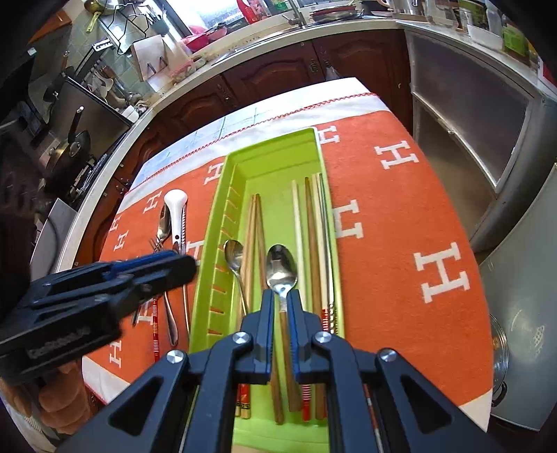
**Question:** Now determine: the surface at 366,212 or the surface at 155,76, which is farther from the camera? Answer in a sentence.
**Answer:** That would be the surface at 155,76.

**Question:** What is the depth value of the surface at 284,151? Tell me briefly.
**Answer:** Looks like 9.7in.

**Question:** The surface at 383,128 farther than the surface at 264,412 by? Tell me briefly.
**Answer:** Looks like 4.2in.

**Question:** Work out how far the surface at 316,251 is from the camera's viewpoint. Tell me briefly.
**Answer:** Estimated at 7.4in.

